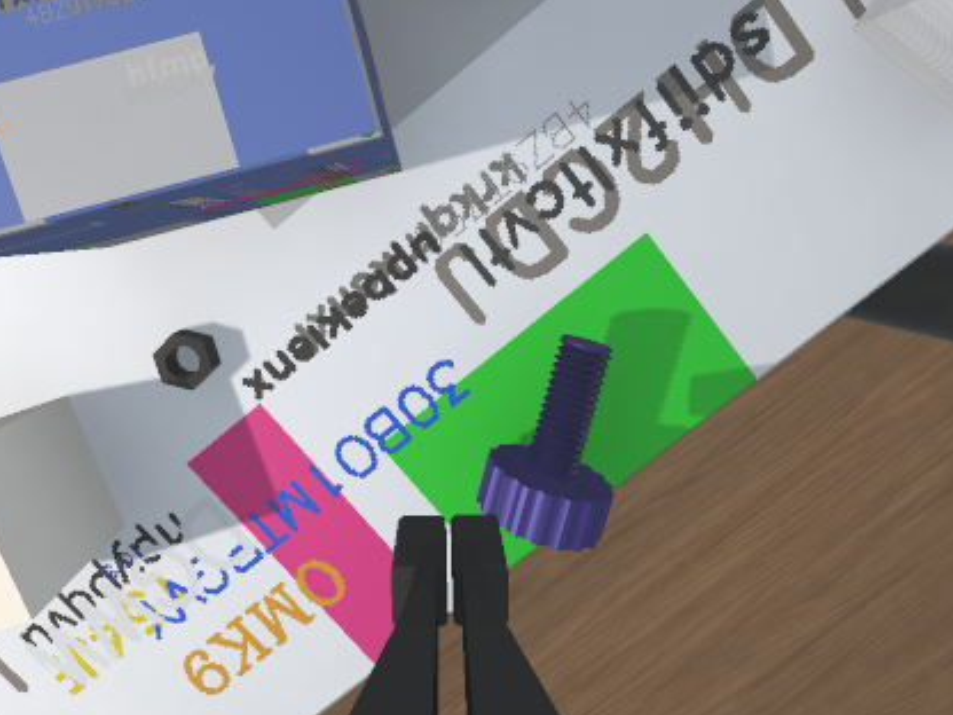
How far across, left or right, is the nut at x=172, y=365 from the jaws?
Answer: 85 millimetres to the left.
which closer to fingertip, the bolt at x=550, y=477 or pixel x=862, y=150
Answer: The bolt at x=550, y=477.
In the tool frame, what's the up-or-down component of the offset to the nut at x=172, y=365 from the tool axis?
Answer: 25 millimetres up.
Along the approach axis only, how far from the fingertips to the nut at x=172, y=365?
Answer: About 61 millimetres.
